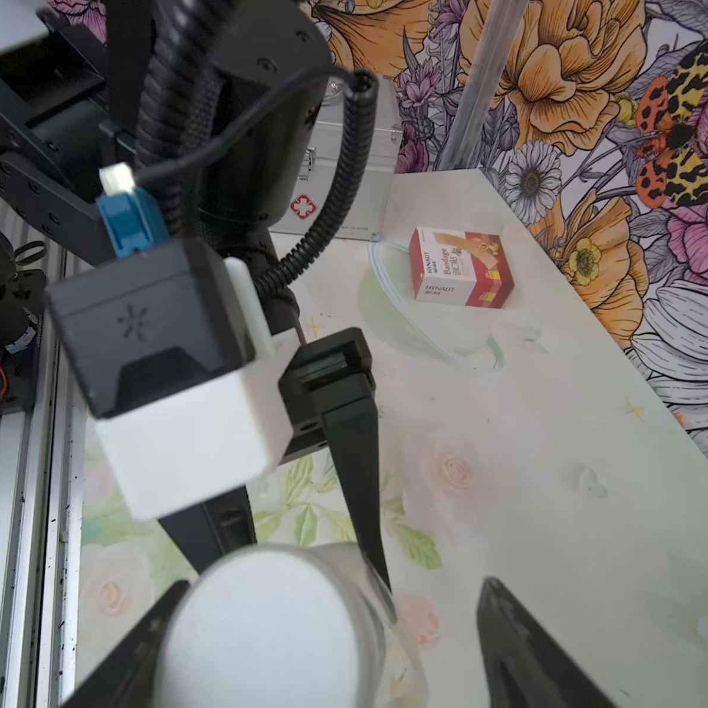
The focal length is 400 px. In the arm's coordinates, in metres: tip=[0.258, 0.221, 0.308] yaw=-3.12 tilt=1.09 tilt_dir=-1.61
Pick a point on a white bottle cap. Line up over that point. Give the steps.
White bottle cap: at (264, 632)
Where the gripper would land: (338, 596)
Error right in the image ≈ -0.016 m
Error up in the image ≈ -0.009 m
Image right, in the arm's axes = (cos(yaw), sin(yaw)) = (cos(-3.12), sin(-3.12)) = (-1.000, -0.022)
Image up, in the arm's axes = (-sin(yaw), cos(yaw)) = (0.022, -1.000)
Move = error right × image right + error up × image up = -0.016 × (-1.000, -0.022) + (-0.009) × (0.022, -1.000) = (0.016, 0.009) m
Goal = tip + move = (0.258, 0.221) + (0.016, 0.009) = (0.274, 0.230) m
Length of the move = √(0.016² + 0.009²) = 0.018 m
Already lined up (within 0.02 m)? 0.018 < 0.02, so yes
